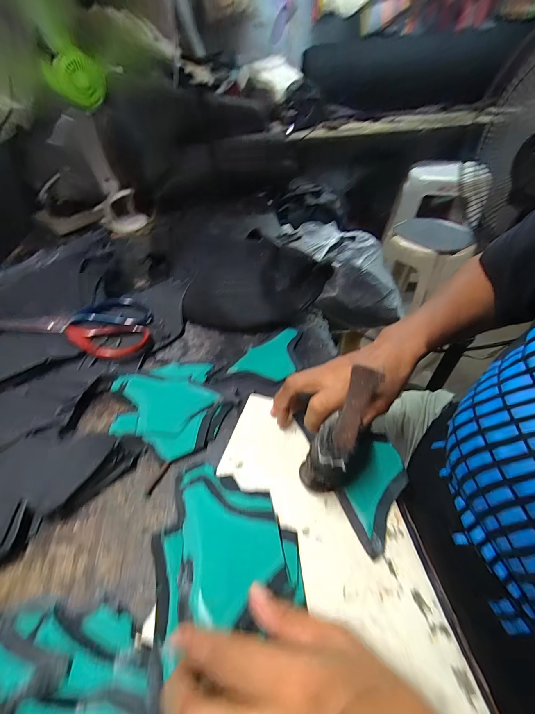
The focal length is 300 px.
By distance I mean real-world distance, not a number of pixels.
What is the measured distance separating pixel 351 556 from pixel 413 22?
2.067m

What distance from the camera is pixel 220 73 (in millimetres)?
1406

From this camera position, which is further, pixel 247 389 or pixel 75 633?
pixel 247 389

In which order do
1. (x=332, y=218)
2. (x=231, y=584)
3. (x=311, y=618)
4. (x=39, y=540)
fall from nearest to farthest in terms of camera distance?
(x=311, y=618) → (x=231, y=584) → (x=39, y=540) → (x=332, y=218)

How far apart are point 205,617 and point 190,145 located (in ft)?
2.864

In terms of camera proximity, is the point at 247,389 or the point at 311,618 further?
the point at 247,389

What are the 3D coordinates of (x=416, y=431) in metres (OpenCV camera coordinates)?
(0.196, 0.099, 0.393)

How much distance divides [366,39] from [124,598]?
1932mm

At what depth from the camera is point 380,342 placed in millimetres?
315

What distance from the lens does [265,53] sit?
137.3cm

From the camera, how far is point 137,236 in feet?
2.303

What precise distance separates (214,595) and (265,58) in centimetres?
191.1

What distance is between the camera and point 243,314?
1.465 ft

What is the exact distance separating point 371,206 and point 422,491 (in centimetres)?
162.4

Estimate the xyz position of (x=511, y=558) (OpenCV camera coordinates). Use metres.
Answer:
(0.150, 0.124, 0.184)

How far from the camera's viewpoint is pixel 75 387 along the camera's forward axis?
0.361 m

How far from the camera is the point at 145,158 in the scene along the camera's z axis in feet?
2.291

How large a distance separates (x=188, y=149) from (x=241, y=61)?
3.345ft

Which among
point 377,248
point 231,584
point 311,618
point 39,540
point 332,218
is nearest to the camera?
point 311,618

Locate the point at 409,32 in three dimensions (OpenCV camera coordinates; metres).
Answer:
(0.640, -1.464, 1.342)

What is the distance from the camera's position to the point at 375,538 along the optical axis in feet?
0.796

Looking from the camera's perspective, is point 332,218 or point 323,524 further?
point 332,218

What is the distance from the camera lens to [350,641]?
0.543ft
